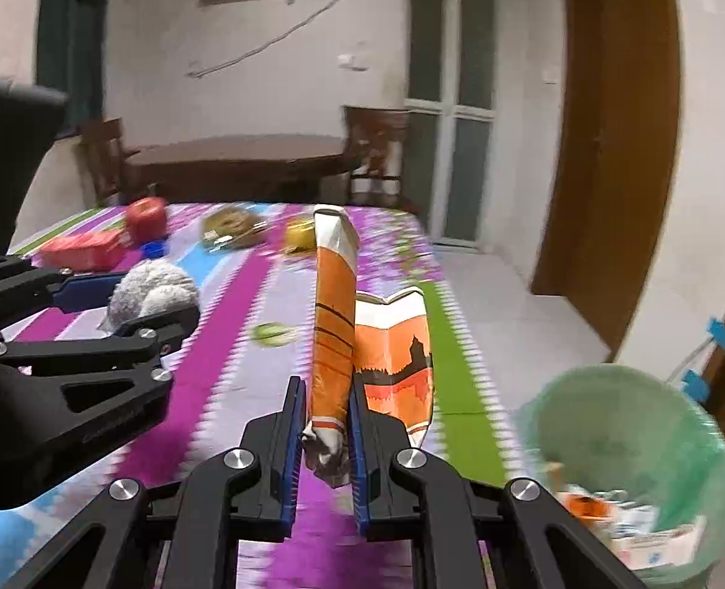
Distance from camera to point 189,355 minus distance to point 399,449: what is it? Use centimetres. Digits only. 21
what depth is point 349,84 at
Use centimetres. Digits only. 217
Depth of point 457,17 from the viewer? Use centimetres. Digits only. 200
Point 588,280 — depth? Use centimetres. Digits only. 193
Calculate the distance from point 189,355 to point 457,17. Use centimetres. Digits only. 272
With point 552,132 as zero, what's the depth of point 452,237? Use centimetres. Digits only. 90
